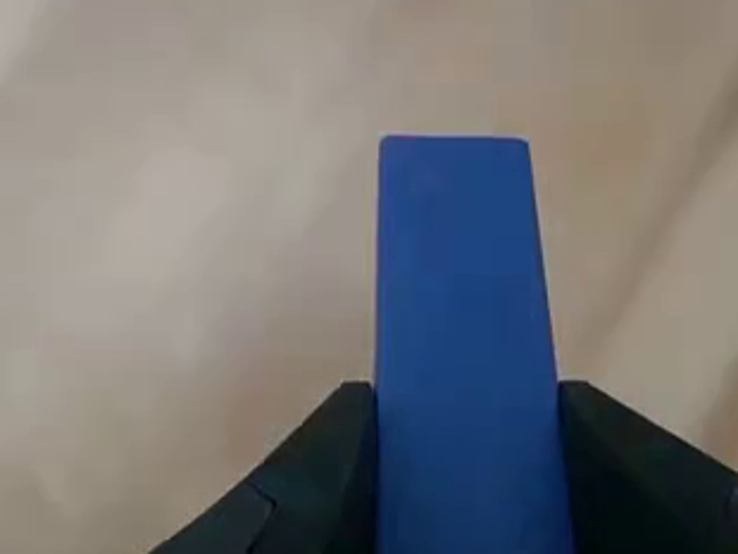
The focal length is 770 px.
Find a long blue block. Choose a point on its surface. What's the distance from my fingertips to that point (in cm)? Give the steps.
Where the fingertips would meet: pixel (456, 426), depth ~ 11.0 cm
Long blue block: pixel (455, 331), depth ~ 10.6 cm
Forward = object depth - fingertip depth = 10.6 - 11.0 = -0.4 cm
Right of the fingertips ~ 0.0 cm
Down from the fingertips ~ -1.4 cm
Straight-line distance = sqrt(forward**2 + right**2 + down**2) = sqrt((-0.4)**2 + 0.0**2 + (-1.4)**2) = 1.5 cm
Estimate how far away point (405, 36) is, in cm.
23.9
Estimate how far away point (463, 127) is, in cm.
24.1
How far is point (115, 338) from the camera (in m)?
0.221
